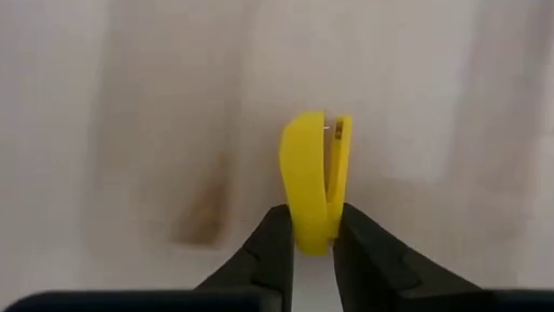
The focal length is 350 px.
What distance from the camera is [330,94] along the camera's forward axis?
107mm

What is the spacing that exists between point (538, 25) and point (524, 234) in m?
0.066

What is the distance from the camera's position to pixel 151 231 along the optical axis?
107 millimetres

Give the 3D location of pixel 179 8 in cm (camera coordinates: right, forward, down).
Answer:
(-2.9, 10.5, -4.5)

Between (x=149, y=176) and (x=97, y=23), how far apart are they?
0.160 feet

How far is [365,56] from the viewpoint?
0.107m

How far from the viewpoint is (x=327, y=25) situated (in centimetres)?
10.6

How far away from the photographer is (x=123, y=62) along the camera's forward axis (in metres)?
0.105

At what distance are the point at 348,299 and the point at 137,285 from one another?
6.5 centimetres

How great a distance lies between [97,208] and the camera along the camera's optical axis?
106 millimetres

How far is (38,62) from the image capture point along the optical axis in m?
0.104

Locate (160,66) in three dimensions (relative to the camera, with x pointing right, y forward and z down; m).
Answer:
(-0.035, 0.105, -0.027)

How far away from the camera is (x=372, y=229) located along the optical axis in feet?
0.277

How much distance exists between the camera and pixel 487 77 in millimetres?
108

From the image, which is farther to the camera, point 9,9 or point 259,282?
point 9,9

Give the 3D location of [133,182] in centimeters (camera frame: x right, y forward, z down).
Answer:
(-4.4, 10.6, 0.8)

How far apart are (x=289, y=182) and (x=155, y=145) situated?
0.044 meters

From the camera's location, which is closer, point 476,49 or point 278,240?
point 278,240

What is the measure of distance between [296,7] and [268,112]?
3.3 centimetres

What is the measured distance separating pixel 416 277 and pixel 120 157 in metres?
0.088
